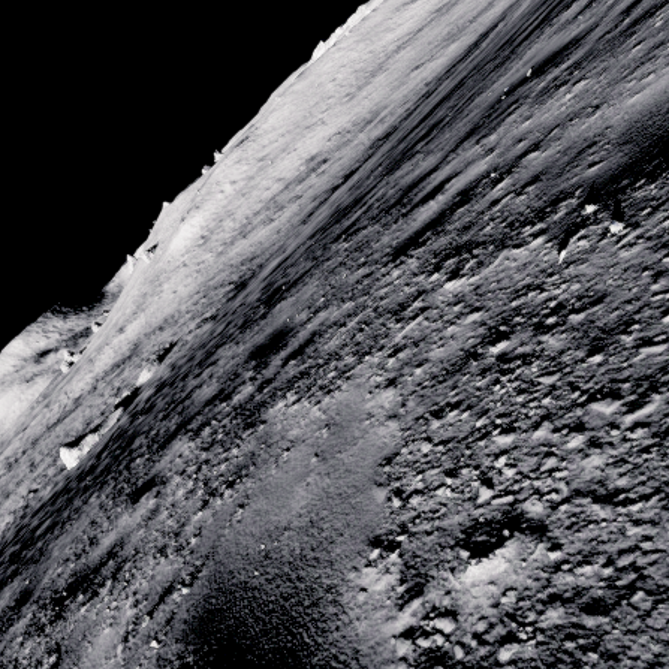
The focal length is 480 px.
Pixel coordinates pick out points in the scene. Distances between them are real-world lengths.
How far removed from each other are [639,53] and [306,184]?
4428cm

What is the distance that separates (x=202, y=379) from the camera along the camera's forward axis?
26.4 feet

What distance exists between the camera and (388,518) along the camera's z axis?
149cm

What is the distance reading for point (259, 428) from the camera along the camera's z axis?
133 inches

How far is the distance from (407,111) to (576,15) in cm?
2702

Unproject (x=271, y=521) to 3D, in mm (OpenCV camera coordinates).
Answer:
(-274, 846, 2143)

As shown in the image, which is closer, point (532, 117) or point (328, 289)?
point (532, 117)

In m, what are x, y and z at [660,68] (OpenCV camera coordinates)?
(1.73, -1.40, 2.45)

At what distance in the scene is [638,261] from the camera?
1433mm

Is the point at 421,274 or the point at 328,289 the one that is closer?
the point at 421,274

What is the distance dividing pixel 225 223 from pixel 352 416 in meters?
65.7

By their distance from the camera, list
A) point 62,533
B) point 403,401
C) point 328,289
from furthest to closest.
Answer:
point 62,533
point 328,289
point 403,401

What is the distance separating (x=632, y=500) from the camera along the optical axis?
0.89 metres

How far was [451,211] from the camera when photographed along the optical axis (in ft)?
11.9

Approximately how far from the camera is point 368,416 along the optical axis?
2.15 m

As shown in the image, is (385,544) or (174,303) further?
(174,303)

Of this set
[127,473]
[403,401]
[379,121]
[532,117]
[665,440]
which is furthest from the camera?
[379,121]

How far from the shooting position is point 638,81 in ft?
8.41

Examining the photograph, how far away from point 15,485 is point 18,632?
4846 cm

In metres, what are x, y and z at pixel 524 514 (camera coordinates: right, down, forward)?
(0.46, 0.43, 1.08)

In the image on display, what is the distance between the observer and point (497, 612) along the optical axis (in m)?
0.95

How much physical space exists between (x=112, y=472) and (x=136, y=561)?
5465 millimetres

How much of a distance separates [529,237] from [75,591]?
441 centimetres
